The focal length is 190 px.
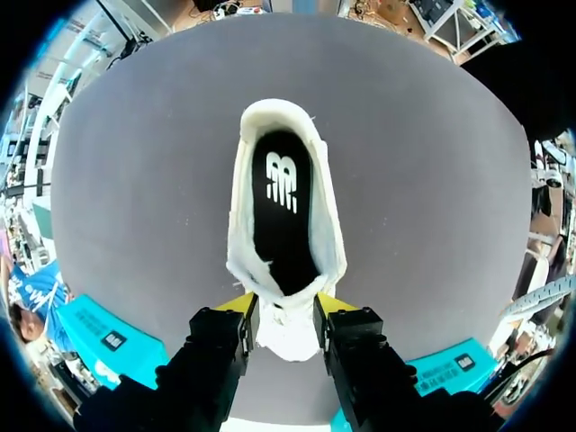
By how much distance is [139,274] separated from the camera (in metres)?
0.255

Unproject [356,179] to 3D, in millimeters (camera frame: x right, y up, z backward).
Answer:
(86, 50, -219)

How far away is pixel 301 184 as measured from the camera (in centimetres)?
18.1

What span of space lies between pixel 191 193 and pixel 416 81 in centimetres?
38.8

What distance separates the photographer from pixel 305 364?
25.9cm

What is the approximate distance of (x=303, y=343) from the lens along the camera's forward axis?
18.1 cm

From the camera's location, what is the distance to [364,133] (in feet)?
0.690

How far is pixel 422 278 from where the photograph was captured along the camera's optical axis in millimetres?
230

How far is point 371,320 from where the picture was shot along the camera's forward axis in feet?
0.241

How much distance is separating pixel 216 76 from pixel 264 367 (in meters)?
0.481

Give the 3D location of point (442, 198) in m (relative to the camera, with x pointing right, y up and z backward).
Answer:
(0.233, 0.033, -0.213)

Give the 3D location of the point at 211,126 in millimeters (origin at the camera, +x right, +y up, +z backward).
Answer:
(-99, 125, -218)

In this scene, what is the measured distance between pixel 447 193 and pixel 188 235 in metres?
0.388

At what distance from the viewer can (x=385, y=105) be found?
0.202m

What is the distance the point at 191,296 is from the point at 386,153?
347mm

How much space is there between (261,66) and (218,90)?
0.071 meters

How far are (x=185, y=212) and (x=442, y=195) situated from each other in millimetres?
372

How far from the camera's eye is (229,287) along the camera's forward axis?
24.5cm

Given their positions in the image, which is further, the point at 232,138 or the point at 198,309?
the point at 198,309

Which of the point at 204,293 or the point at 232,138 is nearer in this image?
the point at 232,138
